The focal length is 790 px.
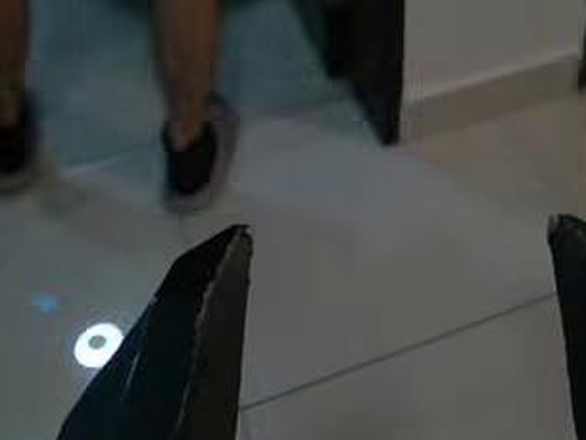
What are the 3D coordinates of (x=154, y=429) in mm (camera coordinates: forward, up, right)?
(73, -18, -12)

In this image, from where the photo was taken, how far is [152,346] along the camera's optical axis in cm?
8.3

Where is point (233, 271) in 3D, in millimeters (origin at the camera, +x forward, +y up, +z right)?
(99, -6, -7)

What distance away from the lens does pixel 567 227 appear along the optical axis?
10.6 centimetres

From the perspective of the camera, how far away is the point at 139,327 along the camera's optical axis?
0.091 metres

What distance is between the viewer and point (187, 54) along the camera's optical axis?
39.20 inches

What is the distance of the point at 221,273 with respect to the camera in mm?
94

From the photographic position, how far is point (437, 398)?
93.9 centimetres

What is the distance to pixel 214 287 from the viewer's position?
9.0 cm

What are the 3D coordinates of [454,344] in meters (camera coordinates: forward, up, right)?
(0.977, -0.152, 0.199)

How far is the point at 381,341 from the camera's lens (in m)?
0.994

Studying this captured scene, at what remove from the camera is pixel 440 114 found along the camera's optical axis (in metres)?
1.189
